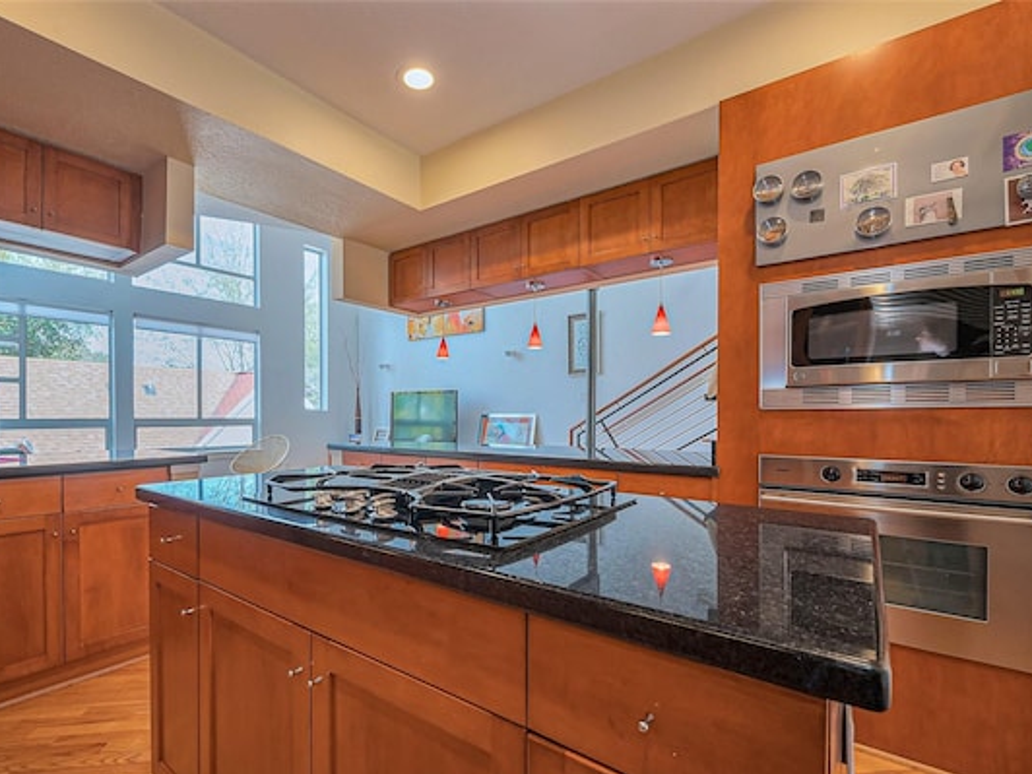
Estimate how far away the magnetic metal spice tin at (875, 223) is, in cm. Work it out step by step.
Opposite edges: (855, 223), (891, 223)
Physical size: about 11.9 cm
Size in the image = 891 - 855 = 36 px
Focal length: about 540 px
Distance = focal length * physical size / size in the image = 540 * 11.9 / 36 = 178.5 cm
